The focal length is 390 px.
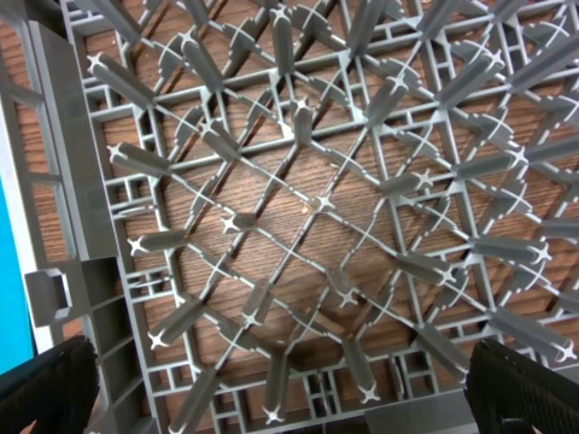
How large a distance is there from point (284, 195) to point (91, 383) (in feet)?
0.706

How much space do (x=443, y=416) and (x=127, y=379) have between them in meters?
0.213

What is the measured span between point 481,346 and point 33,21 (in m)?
0.305

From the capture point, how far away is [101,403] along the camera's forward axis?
0.770 ft

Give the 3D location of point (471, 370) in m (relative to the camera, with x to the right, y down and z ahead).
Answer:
(0.044, 0.037, 0.095)

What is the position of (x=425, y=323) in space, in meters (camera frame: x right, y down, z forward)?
(0.097, 0.076, 0.282)

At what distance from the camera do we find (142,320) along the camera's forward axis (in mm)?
289

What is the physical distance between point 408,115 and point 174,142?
174mm

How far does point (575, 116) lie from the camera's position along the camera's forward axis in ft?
0.886

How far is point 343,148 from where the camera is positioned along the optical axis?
0.953ft

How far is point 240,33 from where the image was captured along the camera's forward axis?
27.0 centimetres

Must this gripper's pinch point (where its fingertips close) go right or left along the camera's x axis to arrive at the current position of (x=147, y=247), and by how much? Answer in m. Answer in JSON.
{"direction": "left", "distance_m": 0.077}

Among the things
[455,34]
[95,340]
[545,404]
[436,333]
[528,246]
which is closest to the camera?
[545,404]

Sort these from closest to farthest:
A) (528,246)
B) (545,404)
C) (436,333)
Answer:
(545,404)
(528,246)
(436,333)

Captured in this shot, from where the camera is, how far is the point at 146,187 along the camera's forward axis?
29.8 centimetres

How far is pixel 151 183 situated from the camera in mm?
284

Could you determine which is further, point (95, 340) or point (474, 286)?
point (474, 286)

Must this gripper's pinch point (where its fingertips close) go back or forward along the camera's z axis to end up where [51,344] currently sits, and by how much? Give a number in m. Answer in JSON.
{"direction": "forward", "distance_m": 0.108}

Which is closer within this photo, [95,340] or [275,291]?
[95,340]

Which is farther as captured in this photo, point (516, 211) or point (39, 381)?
point (516, 211)

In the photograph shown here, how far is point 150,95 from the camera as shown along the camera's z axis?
0.277 metres

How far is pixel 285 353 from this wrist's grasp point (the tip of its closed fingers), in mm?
199

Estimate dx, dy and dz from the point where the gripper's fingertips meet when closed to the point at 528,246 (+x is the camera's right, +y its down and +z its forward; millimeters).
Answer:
(129, -19, 115)

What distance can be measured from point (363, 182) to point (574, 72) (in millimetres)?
167

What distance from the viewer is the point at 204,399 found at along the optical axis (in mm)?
246

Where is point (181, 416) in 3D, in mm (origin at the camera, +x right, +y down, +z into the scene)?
(-63, 117, 227)

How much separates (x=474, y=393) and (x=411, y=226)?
0.669ft
